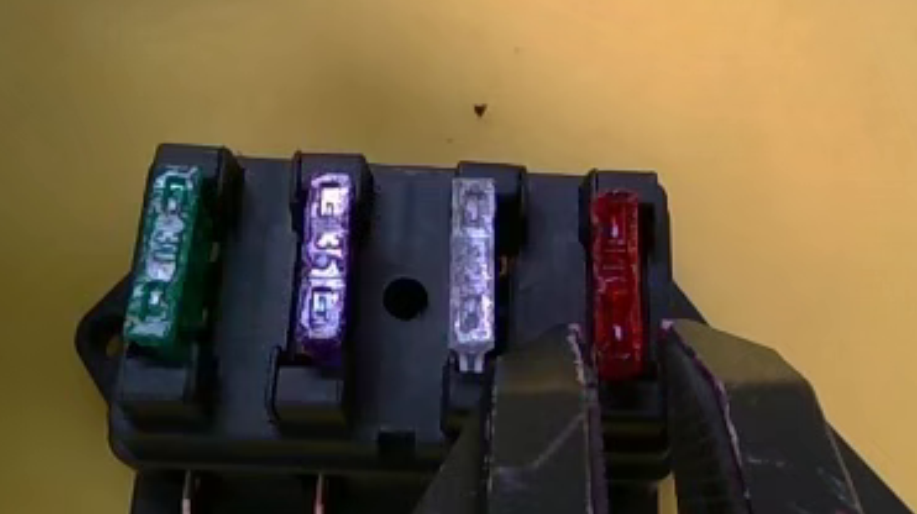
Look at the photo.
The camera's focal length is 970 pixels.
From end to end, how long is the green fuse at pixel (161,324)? It measures roughly 2.2 centimetres.
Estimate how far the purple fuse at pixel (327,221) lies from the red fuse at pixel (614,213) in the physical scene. approx 3.3 centimetres
